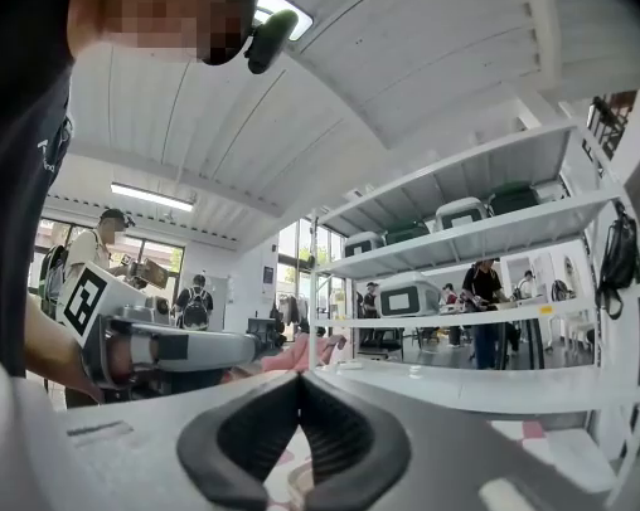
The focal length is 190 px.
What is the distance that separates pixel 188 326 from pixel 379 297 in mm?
2129

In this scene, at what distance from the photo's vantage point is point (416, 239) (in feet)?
3.115

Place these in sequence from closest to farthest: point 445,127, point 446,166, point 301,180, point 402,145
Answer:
point 446,166 → point 445,127 → point 402,145 → point 301,180

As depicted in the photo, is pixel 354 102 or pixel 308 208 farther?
pixel 308 208

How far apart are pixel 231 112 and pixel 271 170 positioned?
2.713 ft

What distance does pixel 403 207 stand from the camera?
1328 mm

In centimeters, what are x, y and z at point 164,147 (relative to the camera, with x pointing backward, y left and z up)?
(-159.6, 167.8, 125.5)

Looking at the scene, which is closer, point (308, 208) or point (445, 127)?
point (445, 127)

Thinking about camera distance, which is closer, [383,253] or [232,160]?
[383,253]

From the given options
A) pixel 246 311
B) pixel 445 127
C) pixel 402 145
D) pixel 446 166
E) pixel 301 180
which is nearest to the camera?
pixel 446 166

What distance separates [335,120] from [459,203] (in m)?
1.293

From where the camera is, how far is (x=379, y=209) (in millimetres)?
1368

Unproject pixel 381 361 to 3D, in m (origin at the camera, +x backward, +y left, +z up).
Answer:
(-1.354, -0.503, -0.834)

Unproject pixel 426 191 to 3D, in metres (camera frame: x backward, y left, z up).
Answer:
(-1.157, -0.692, 0.421)

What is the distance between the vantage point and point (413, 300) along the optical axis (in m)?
0.909

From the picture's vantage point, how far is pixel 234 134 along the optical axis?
5.375 feet

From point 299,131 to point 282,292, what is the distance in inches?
131.72

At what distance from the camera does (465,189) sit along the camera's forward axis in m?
1.081

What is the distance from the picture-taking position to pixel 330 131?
1.710 m

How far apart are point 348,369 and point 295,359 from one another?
80.5 centimetres

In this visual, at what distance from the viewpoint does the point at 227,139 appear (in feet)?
5.505

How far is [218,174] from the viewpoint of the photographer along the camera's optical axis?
2.119 metres

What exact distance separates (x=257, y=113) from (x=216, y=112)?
384 mm
